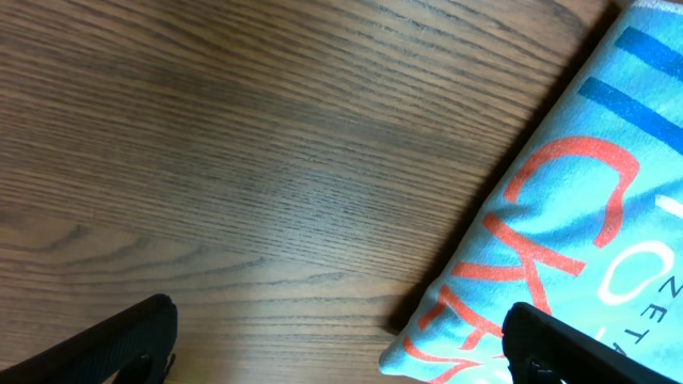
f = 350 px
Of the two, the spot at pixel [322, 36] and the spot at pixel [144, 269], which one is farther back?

the spot at pixel [144, 269]

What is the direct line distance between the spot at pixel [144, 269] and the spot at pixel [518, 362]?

0.189 m

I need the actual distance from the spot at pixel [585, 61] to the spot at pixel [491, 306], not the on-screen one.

0.124 m

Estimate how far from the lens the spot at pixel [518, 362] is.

0.089 m

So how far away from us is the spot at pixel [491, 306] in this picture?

0.178 m

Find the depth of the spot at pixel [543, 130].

0.161 m

